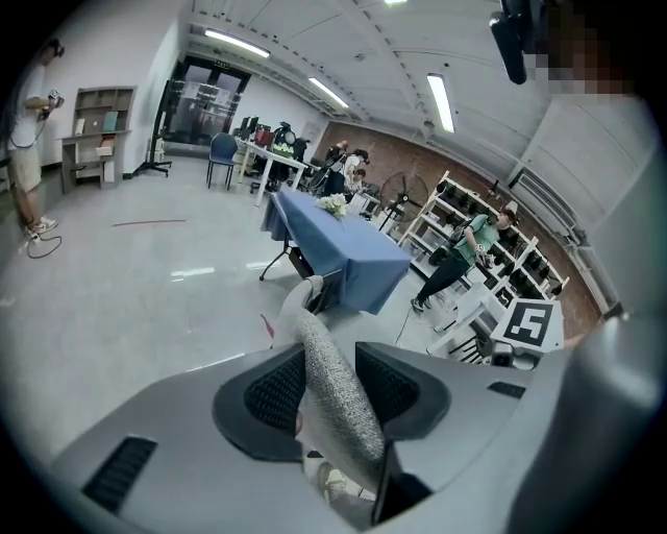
Depth ordering question: the spot at pixel [351, 164] in front of the spot at pixel [315, 142] relative to the camera?
Yes

Depth ordering question: the spot at pixel [326, 265] in front of the spot at pixel [323, 148] relative to the camera?
Yes

Depth ordering question: the spot at pixel [379, 187] in front of the spot at pixel [452, 295] relative to the camera?
No

Work out how far the spot at pixel [201, 240] is from the spot at pixel [351, 164].
2.46 m

From the camera, how far is the spot at pixel [201, 240]?
1.10 m

Tell me how far it is between the spot at pixel [379, 187] and the spot at pixel [452, 295].
3.09 m

